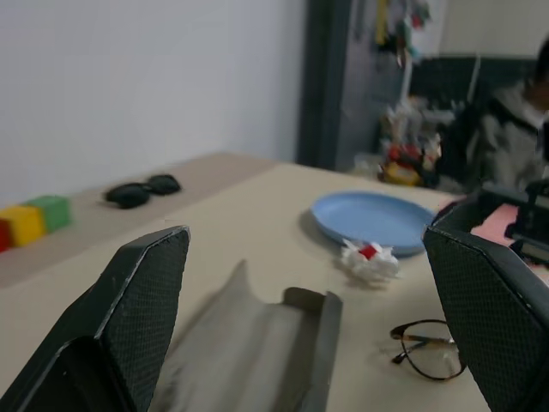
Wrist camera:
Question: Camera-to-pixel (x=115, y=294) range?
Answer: approximately 6.2 centimeters

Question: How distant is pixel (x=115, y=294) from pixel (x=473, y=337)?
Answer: approximately 7.8 centimeters

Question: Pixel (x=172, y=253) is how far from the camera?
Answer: approximately 8.9 centimeters

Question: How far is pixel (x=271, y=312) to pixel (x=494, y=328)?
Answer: approximately 27.7 centimeters

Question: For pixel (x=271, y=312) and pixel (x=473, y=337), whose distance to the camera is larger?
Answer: pixel (x=271, y=312)

